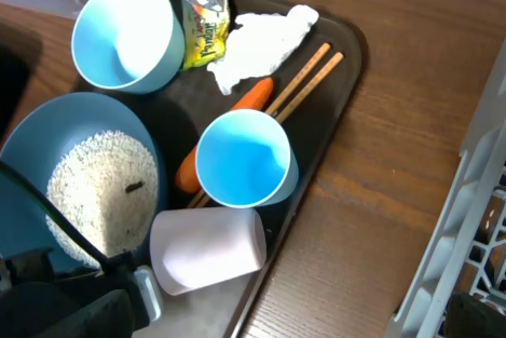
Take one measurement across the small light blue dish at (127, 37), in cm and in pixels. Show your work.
Physical size ≈ 12.2 cm
Opposite edges: (71, 46), (185, 46)
Size in the image = 185 − 71 = 114 px
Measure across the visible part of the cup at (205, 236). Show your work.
Physical size ≈ 6.5 cm
Opposite edges: (200, 208), (215, 283)
Size in the image = √((215 − 200)² + (283 − 208)²) = 76 px
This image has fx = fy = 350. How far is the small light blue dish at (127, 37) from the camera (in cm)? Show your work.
Distance from the camera = focal length × physical size ÷ size in the image = 350 × 12.2 ÷ 114 = 37.5 cm
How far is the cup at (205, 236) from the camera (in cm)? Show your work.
Distance from the camera = focal length × physical size ÷ size in the image = 350 × 6.5 ÷ 76 = 29.9 cm
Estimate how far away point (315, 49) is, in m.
0.35
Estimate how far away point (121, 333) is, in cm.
9.6
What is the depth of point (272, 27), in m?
0.34
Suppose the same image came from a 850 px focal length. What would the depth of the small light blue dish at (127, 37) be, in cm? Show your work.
Distance from the camera = focal length × physical size ÷ size in the image = 850 × 12.2 ÷ 114 = 91.0 cm
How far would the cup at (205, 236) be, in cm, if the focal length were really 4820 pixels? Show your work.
Distance from the camera = focal length × physical size ÷ size in the image = 4820 × 6.5 ÷ 76 = 412.2 cm
